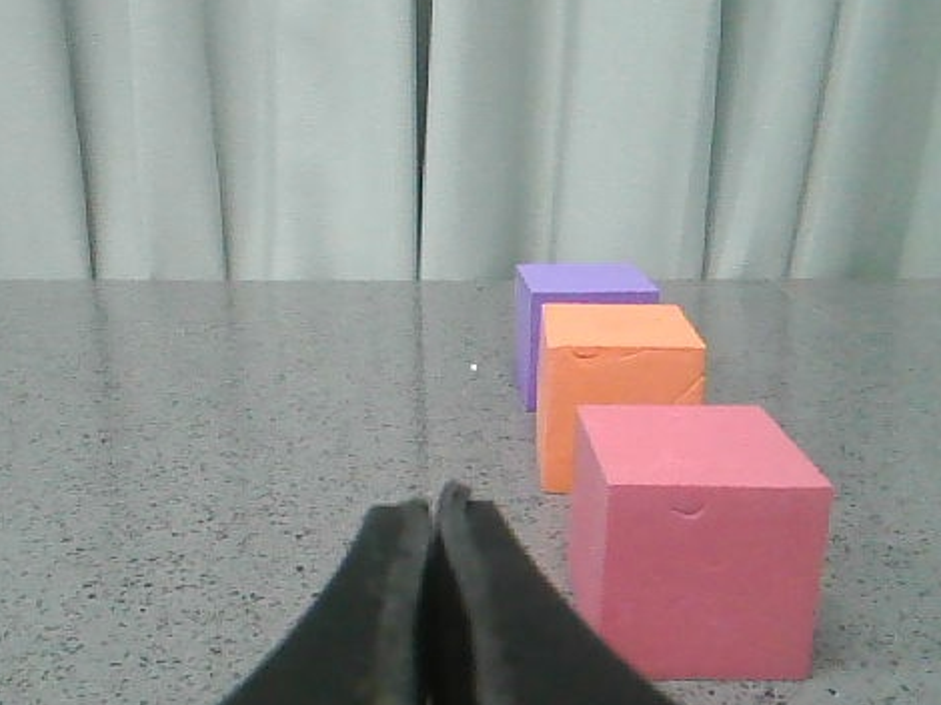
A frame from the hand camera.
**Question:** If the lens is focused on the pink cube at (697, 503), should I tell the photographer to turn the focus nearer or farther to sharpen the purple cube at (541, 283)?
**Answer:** farther

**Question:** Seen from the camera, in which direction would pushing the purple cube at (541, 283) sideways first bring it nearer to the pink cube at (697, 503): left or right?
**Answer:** right

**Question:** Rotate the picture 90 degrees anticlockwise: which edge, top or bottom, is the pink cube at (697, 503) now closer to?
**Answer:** top

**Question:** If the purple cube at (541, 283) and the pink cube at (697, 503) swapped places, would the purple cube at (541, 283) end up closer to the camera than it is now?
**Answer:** yes

